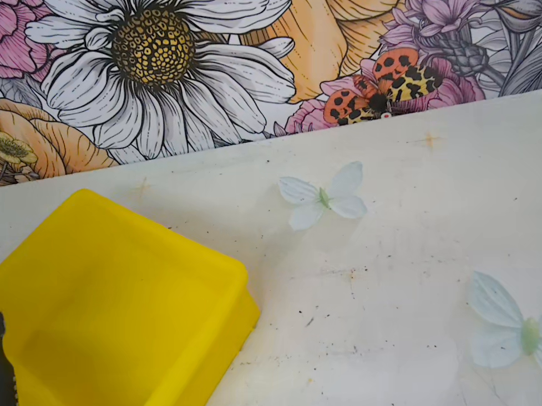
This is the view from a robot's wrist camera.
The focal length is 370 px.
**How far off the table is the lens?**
12.7 inches.

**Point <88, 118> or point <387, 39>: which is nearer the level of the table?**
Point <88, 118>.

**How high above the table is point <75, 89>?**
4.0 inches.

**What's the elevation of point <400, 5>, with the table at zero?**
4.5 inches.

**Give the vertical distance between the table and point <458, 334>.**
0.0 inches.

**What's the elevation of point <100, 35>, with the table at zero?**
6.0 inches.

